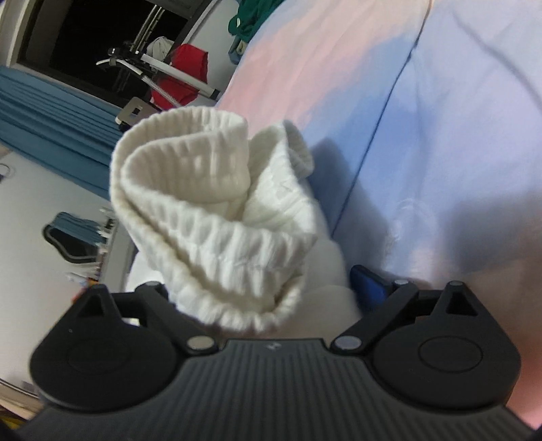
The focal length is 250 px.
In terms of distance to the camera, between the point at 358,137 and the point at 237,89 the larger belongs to the point at 237,89.
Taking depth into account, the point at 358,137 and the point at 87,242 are 2242 mm apart.
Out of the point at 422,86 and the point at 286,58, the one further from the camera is the point at 286,58.
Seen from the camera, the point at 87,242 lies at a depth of 1669 mm.
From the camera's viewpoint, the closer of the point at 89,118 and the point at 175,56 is the point at 175,56.
